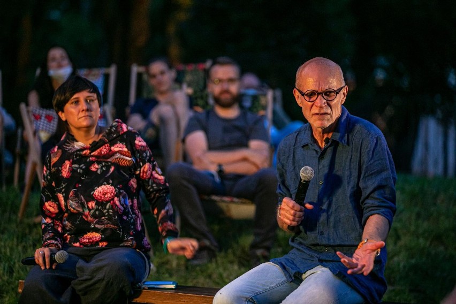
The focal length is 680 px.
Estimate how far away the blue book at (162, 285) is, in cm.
375.6
